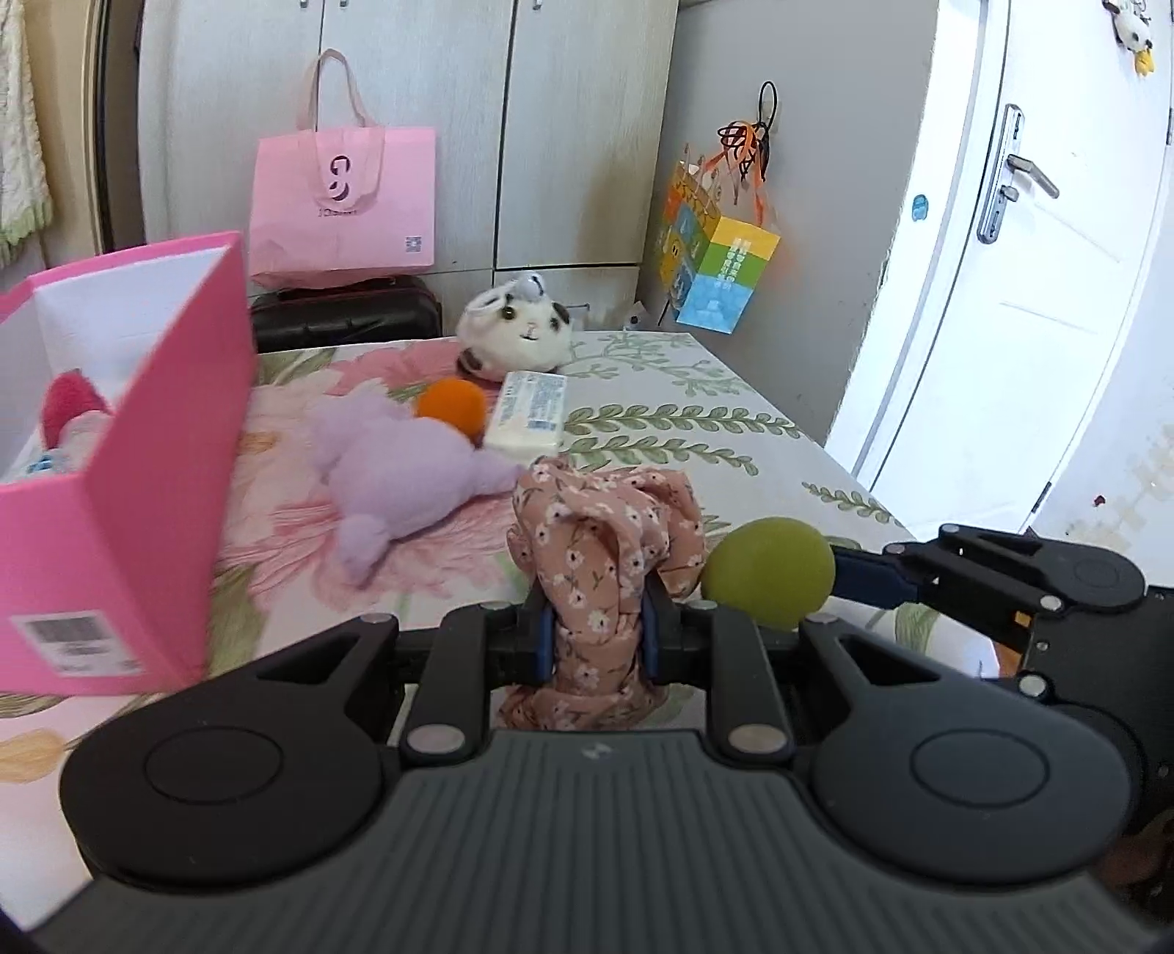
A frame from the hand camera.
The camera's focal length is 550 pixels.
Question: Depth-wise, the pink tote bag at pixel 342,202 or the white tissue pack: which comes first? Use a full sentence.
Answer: Of the white tissue pack and the pink tote bag at pixel 342,202, the one nearer the lens is the white tissue pack.

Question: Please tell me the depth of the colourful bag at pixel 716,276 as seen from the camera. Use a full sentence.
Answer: The colourful bag at pixel 716,276 sits 78.3 cm from the camera.

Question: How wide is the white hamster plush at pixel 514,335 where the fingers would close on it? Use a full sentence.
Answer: The estimated width of the white hamster plush at pixel 514,335 is 7.7 cm.

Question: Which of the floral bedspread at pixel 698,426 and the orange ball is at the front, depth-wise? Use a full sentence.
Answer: In this photo, of the floral bedspread and the orange ball, the one closer to the camera is the orange ball.

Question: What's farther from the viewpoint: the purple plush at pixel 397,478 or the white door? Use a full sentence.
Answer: Between the purple plush at pixel 397,478 and the white door, the greater distance from the camera belongs to the white door.

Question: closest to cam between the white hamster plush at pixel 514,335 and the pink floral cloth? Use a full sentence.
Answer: Between the white hamster plush at pixel 514,335 and the pink floral cloth, the one that comes first in depth is the pink floral cloth.

